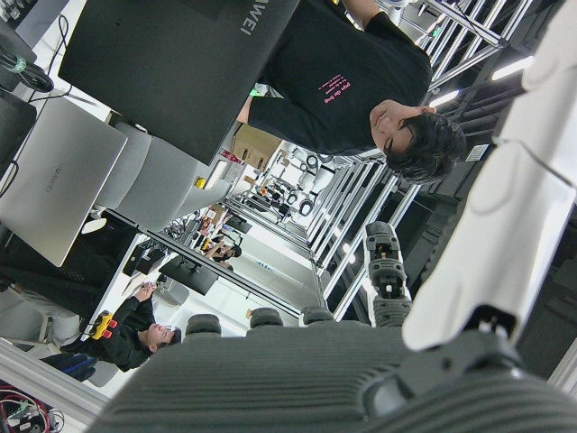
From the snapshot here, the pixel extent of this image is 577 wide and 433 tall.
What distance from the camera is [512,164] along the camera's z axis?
0.086 m

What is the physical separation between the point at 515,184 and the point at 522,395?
0.132 feet

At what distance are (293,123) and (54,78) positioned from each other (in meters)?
0.610

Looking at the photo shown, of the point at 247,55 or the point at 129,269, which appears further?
the point at 129,269

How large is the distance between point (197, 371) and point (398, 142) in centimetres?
106.0

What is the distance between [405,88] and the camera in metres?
1.165

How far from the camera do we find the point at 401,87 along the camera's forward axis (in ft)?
3.812

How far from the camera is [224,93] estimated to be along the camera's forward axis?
67.3cm

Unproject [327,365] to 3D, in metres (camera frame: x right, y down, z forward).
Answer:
(0.009, 0.033, 0.094)

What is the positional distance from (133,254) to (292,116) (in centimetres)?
143.6

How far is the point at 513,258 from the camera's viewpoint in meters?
0.082

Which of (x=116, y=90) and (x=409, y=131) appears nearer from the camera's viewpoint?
(x=116, y=90)

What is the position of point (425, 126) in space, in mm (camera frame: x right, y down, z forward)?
(335, -230, 1037)

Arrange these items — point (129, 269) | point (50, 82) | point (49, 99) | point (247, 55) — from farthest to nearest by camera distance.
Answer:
1. point (129, 269)
2. point (49, 99)
3. point (50, 82)
4. point (247, 55)

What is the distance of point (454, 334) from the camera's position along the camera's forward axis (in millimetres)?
82

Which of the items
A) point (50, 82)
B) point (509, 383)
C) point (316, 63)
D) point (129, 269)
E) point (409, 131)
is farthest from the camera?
point (129, 269)

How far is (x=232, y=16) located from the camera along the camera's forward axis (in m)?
0.656

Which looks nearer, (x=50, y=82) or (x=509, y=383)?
(x=509, y=383)

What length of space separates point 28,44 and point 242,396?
86.7 cm

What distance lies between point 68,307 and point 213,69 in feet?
6.911

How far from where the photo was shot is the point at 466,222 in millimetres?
92

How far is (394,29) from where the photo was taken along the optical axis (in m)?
1.192

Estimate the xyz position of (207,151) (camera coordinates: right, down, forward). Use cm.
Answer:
(-13.5, -11.2, 68.7)
